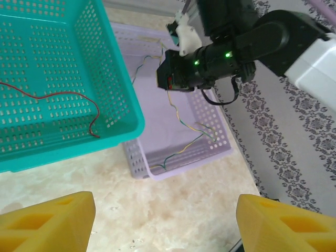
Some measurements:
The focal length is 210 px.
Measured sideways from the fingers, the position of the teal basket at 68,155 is 13.1 centimetres left.
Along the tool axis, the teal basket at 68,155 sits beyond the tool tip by 16.3 centimetres.
